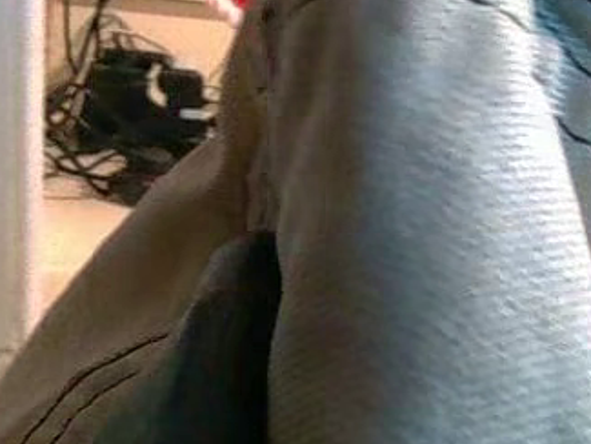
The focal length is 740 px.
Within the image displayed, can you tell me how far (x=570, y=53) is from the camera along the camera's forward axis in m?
0.07

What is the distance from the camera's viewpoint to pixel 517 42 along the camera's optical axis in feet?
0.21

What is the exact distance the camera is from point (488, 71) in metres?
0.06

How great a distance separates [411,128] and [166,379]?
0.101ft

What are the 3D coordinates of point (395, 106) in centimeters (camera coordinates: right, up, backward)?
(0.8, 0.9, -6.0)

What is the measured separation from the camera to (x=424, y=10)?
0.06 m

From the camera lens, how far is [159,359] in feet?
0.23

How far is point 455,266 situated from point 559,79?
0.078ft

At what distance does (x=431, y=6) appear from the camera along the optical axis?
6.2cm

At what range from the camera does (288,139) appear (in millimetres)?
69

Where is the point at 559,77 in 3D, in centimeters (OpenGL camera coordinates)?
(2.5, 1.3, -6.7)

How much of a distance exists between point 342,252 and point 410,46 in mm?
18

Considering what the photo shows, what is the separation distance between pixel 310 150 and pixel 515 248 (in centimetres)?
2.0

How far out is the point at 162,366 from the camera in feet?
0.23

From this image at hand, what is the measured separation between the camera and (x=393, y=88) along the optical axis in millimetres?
60

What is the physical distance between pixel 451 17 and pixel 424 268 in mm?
22

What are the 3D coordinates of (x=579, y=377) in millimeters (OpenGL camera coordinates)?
(22, -12, -56)
